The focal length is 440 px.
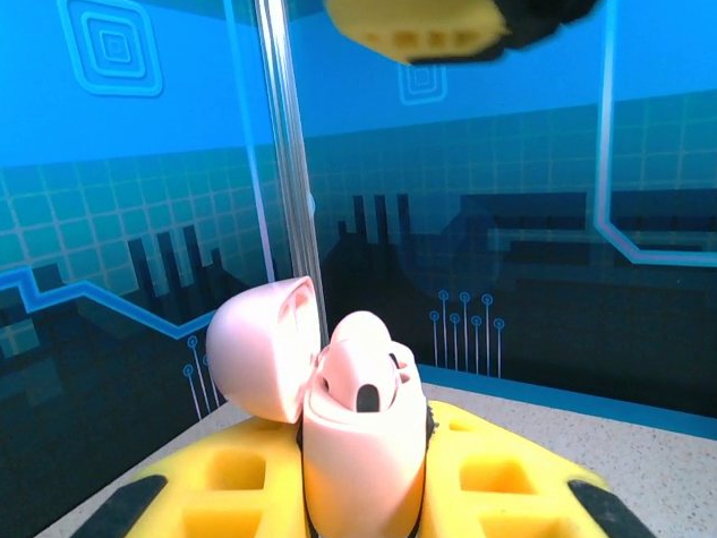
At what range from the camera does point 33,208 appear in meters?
0.482

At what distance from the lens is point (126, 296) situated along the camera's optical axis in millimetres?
575

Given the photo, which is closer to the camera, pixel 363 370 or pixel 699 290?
pixel 363 370

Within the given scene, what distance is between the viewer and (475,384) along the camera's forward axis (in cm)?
71.2

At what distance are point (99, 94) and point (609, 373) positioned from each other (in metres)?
0.776

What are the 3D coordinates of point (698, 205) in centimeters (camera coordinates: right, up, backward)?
(40.6, 7.6, -52.1)

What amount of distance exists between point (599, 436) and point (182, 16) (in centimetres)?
79.9

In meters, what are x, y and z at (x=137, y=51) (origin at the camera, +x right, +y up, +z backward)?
(-0.288, 0.284, -0.570)

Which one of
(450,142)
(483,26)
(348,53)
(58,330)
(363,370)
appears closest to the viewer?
(363,370)

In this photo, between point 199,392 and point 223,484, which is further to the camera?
point 199,392

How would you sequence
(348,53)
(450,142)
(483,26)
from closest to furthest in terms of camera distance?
(483,26), (450,142), (348,53)

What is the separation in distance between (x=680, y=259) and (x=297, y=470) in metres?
0.631

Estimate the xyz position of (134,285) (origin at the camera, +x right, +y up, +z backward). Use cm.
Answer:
(-29.9, -2.3, -58.5)

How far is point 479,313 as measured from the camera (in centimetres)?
71.0

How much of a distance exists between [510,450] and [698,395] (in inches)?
26.53

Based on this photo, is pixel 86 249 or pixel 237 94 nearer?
pixel 86 249

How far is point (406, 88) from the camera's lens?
0.668 meters

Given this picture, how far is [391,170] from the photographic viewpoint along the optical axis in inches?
28.37

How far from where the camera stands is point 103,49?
0.535 m

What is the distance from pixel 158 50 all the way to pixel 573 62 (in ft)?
1.789

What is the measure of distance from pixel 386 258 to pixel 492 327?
0.691ft

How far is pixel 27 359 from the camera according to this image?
0.483 metres

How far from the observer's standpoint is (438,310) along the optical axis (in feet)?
2.457
